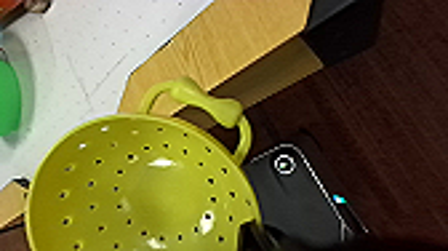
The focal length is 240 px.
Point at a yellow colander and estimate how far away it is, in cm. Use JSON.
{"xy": [140, 188], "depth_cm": 17.8}
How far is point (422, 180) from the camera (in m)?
0.748
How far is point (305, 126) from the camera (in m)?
0.918
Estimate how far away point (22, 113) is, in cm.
42.8
